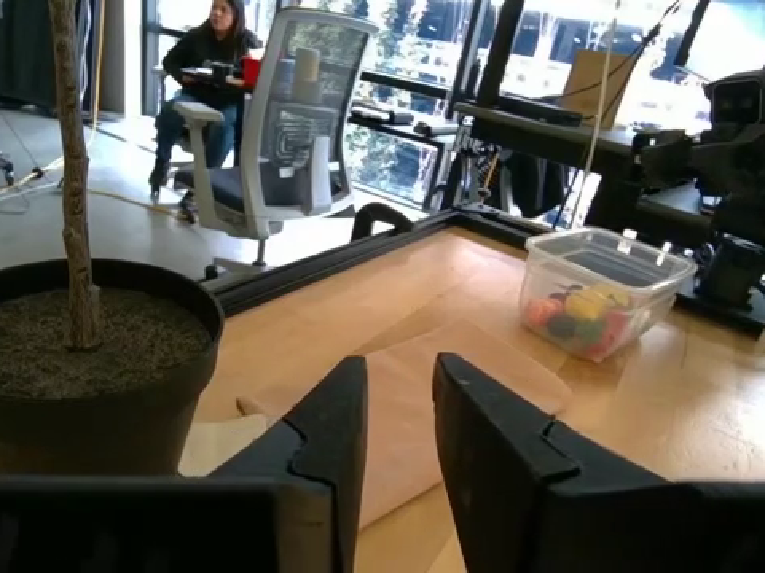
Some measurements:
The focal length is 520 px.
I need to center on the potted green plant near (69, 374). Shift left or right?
Left.
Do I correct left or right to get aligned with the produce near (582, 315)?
Right.
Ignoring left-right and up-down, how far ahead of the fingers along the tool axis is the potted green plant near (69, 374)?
3.7 in.
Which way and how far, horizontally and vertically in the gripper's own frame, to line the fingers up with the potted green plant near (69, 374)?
5.1 in left, then 2.0 in down.
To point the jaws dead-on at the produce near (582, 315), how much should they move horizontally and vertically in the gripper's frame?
7.8 in right, then 4.9 in down.
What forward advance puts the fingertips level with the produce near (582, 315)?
13.2 in.
